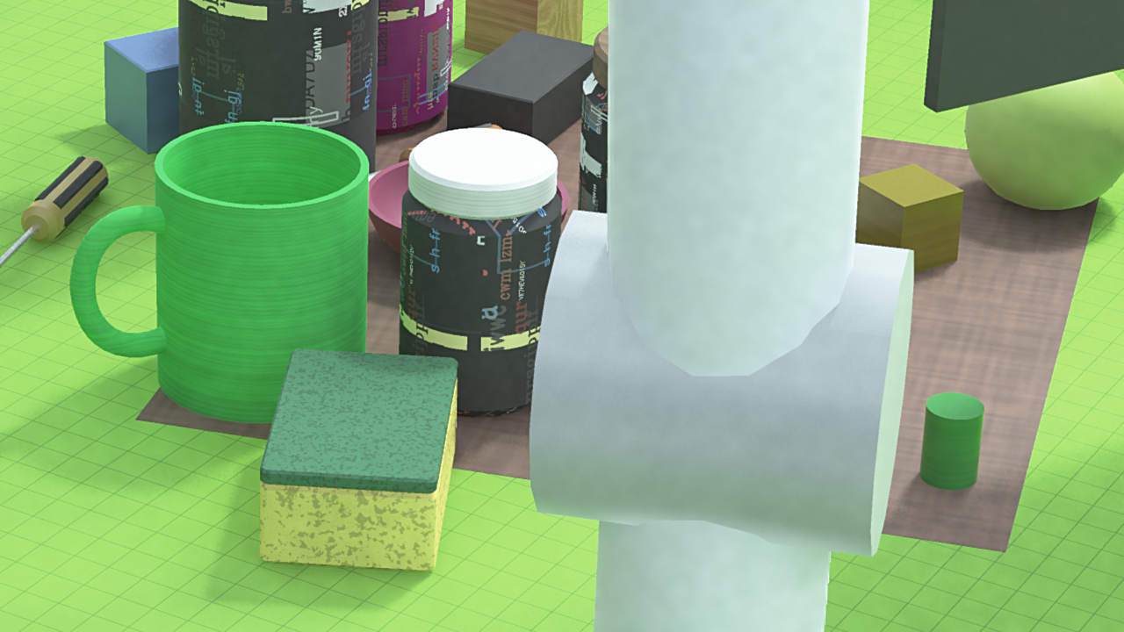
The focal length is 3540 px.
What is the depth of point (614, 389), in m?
1.02
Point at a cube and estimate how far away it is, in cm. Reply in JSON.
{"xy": [911, 214], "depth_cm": 151.6}
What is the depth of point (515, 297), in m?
1.37
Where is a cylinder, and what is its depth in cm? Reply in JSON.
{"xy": [951, 441], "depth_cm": 134.9}
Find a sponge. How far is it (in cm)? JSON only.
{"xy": [359, 461], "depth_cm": 128.0}
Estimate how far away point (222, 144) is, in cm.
141.5
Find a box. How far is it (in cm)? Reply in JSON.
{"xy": [523, 87], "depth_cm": 162.7}
